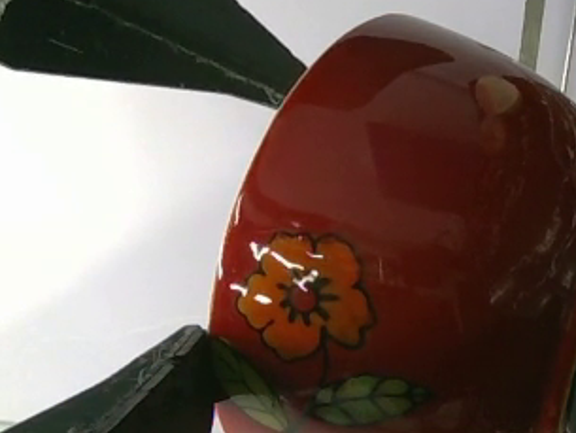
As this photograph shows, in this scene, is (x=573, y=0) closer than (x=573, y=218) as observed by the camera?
No

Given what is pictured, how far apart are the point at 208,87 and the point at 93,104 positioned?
1.672 ft

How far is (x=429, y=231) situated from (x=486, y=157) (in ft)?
0.057

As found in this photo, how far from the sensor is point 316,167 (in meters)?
0.132

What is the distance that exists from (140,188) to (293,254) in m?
0.589

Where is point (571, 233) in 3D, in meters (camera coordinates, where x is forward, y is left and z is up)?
(0.128, -0.051, -0.003)

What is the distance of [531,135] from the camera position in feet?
0.435

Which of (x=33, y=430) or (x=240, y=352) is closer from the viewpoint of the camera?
(x=33, y=430)

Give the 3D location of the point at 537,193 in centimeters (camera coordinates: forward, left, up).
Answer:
(12.8, -4.5, 0.4)

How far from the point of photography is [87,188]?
0.714 metres

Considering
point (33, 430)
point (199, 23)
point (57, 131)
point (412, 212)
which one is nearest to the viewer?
point (33, 430)

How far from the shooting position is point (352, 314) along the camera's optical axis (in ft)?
0.417

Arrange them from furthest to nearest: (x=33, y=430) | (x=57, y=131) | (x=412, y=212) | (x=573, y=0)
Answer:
(x=57, y=131)
(x=573, y=0)
(x=412, y=212)
(x=33, y=430)

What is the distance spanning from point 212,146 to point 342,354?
0.549 m

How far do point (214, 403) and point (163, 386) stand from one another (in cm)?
3.3

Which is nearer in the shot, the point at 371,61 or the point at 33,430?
the point at 33,430

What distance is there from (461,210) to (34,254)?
701 mm

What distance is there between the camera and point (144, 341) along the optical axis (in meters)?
0.814

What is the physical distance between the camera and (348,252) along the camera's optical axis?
12.7cm

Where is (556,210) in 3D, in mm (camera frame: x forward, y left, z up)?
(128, -48, 1)

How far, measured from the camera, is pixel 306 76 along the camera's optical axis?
14.1 cm

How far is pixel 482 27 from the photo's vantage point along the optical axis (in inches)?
22.53

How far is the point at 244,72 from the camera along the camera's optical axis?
178 millimetres
